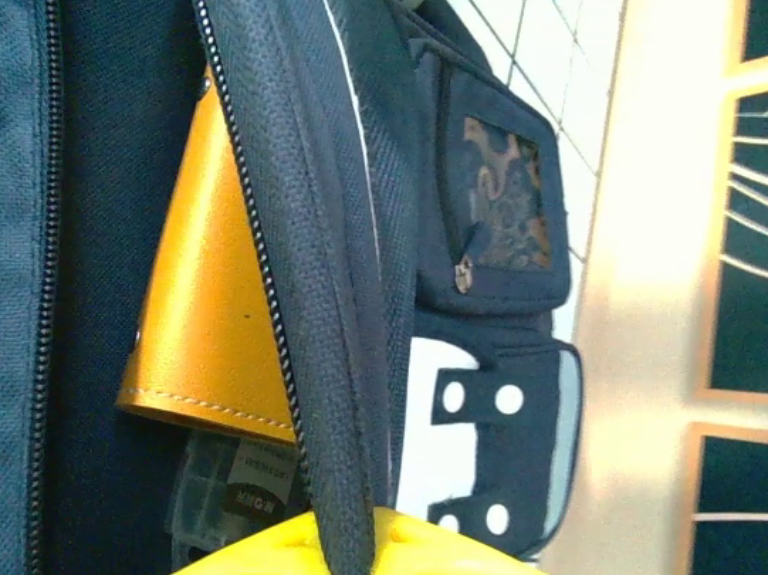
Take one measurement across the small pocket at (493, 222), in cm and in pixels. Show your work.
Real span ≈ 12.7 cm
Edges: (492, 76), (494, 312)
Span in pixels = sqrt((494 - 492)^2 + (312 - 76)^2) = 236 px
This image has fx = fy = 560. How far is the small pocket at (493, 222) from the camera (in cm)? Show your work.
Depth = focal length * real span / span in pixels = 560 * 12.7 / 236 = 30.1 cm
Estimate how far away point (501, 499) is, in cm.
28.9
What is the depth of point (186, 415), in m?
0.12
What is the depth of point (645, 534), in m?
0.51
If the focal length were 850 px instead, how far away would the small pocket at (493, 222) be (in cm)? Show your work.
Depth = focal length * real span / span in pixels = 850 * 12.7 / 236 = 45.7 cm
